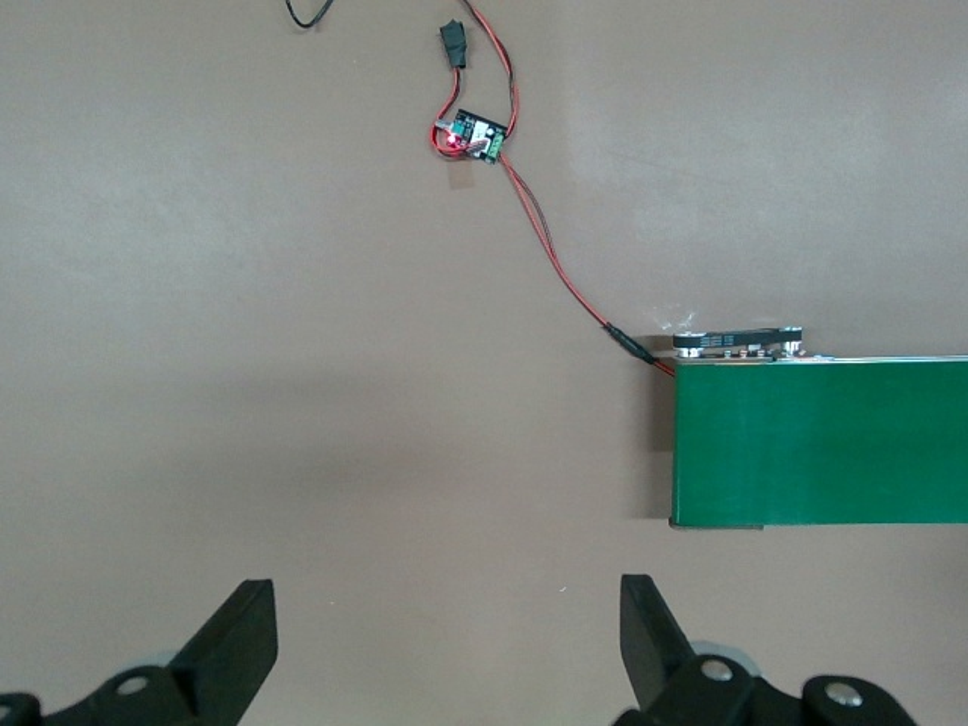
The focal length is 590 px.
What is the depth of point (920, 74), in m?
0.521
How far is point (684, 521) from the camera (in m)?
0.531
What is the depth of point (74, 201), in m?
0.574
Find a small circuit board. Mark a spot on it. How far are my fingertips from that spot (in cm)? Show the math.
Where the fingertips would meet: at (452, 591), depth ≈ 16.4 cm
Small circuit board: at (472, 132), depth ≈ 53.4 cm
Ahead = object depth − fingertip depth = 53.4 − 16.4 = 37.0 cm
Right of the fingertips ≈ -0.4 cm
Down from the fingertips ≈ -27.9 cm
Total distance = √(ahead² + right² + down²) = √(37.0² + (-0.4)² + (-27.9)²) = 46.3 cm
